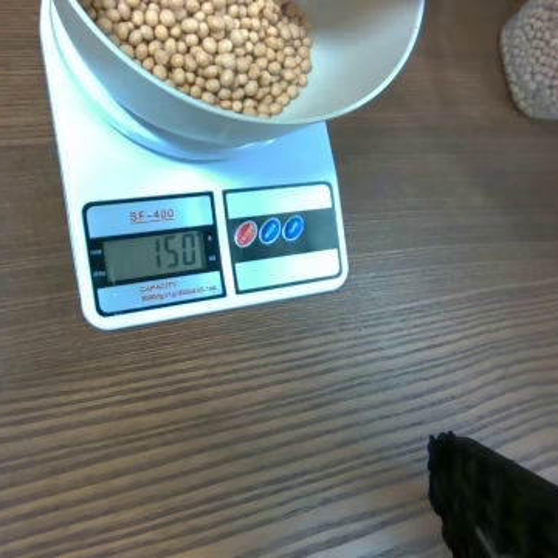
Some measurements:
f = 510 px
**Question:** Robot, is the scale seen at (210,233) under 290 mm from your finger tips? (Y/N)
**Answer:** Y

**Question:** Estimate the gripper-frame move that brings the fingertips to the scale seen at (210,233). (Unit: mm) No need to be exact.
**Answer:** right by 1 mm, then down by 22 mm, then forward by 176 mm

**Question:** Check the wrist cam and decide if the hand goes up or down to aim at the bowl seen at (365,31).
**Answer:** up

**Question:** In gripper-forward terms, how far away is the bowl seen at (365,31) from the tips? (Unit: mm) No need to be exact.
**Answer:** 201 mm

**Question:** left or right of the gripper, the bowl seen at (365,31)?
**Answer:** right

